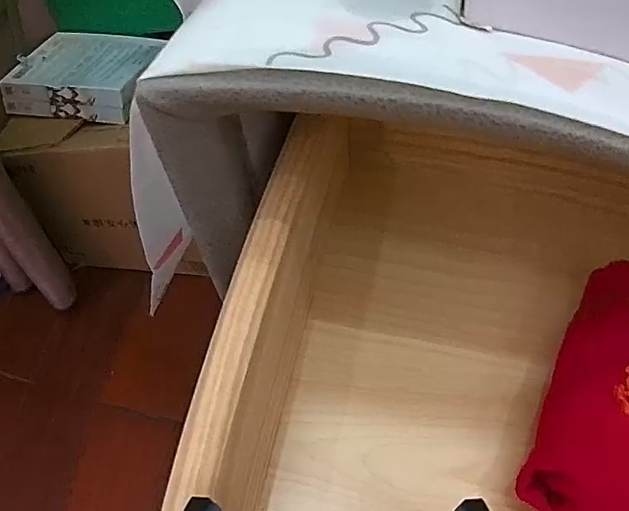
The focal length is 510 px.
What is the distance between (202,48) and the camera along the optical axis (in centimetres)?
15.6

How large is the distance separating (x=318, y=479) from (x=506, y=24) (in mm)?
198

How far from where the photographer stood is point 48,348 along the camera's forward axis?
633 mm

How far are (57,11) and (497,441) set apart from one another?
0.69m

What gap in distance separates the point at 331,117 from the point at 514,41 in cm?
11.1

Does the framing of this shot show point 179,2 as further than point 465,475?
Yes

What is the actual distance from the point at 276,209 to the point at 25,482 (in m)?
0.56

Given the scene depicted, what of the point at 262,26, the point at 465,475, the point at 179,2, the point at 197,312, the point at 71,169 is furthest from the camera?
the point at 197,312

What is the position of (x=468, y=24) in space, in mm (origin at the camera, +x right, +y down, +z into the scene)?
(50, -82, 157)

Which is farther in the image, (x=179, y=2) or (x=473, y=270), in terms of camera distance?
(x=179, y=2)

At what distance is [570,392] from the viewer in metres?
0.19

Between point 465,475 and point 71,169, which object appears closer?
point 465,475

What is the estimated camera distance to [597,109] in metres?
0.13

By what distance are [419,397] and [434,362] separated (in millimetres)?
20

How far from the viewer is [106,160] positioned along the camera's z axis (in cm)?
50.1

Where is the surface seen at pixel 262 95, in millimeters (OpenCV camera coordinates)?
(-16, -49, 148)

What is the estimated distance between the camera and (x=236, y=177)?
20.7 centimetres

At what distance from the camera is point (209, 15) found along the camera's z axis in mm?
171

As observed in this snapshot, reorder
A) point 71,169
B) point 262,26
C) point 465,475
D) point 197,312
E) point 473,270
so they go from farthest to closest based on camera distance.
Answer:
point 197,312 → point 71,169 → point 473,270 → point 465,475 → point 262,26

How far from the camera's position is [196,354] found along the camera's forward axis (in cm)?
61.1

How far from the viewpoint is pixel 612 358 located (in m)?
0.19

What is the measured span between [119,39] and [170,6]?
0.257 ft

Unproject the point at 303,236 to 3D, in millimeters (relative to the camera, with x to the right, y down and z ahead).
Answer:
(-5, -8, 223)
